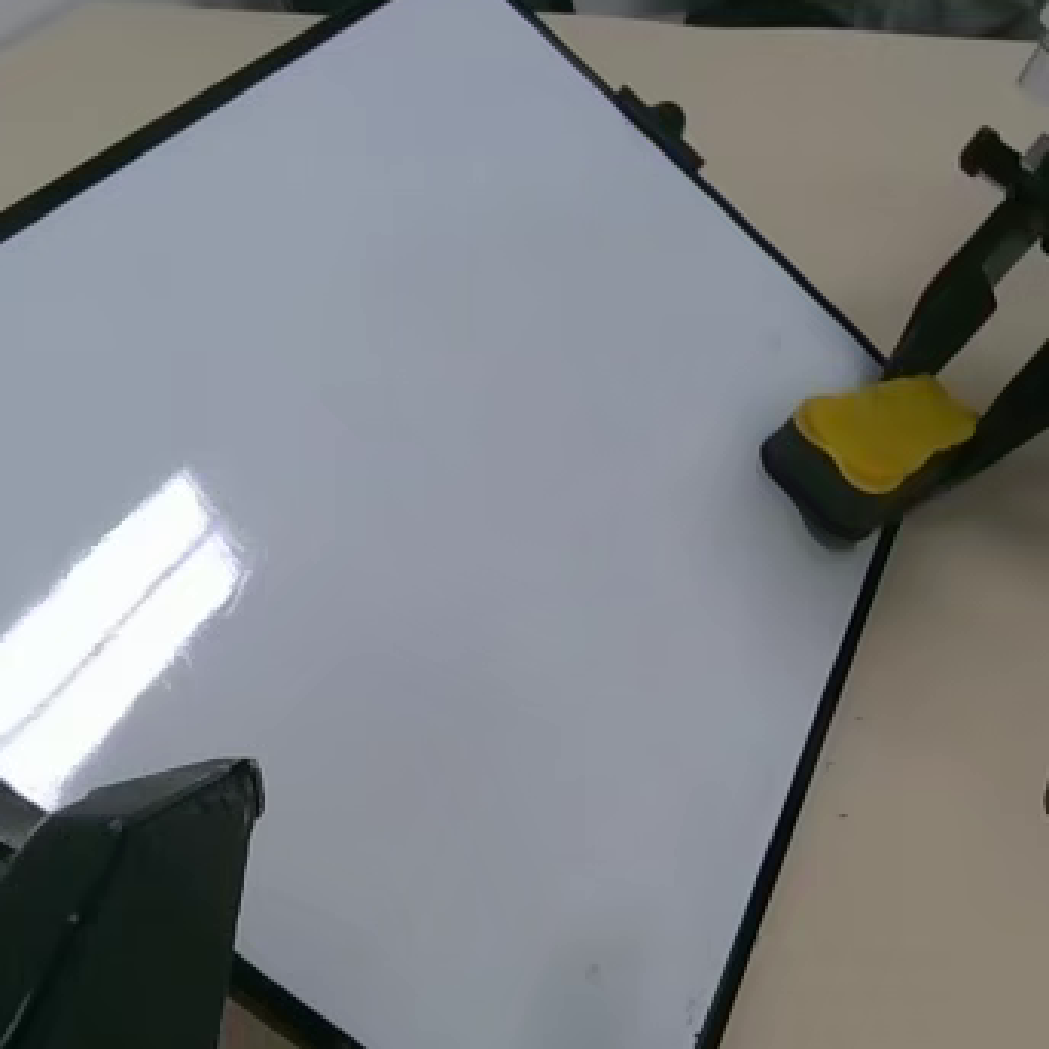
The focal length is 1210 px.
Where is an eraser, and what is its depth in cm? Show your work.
Position in the image: (882, 452)
Opposite edges: (822, 398), (919, 495)
Size in the image = √((919 − 822)² + (495 − 398)²) = 137 px
True size ≈ 3.6 cm
Depth = focal length × true size / size in the image = 1210 × 3.6 / 137 = 31.8 cm
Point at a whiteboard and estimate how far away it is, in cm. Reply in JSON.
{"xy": [352, 544], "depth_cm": 22.9}
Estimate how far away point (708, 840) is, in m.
0.249
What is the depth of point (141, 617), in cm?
19.9
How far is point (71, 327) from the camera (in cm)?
21.3
